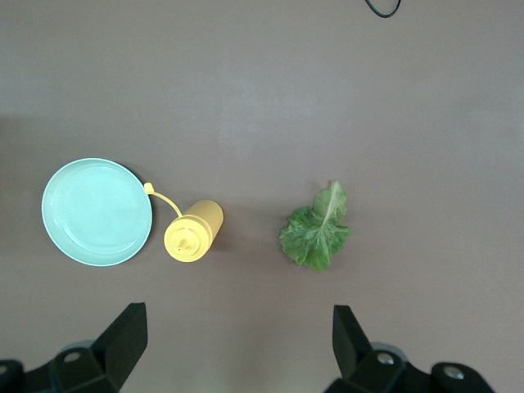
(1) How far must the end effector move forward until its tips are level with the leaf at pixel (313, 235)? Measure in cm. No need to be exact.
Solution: about 41 centimeters
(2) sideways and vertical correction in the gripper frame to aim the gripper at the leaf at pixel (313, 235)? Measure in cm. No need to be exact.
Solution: 11 centimeters to the right, 6 centimeters down
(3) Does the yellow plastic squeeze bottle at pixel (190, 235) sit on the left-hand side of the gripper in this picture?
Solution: yes
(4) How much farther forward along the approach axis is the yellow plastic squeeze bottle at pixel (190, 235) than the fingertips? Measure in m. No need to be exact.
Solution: about 0.26 meters
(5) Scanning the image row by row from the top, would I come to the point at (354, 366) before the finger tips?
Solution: no
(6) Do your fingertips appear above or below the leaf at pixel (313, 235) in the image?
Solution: below
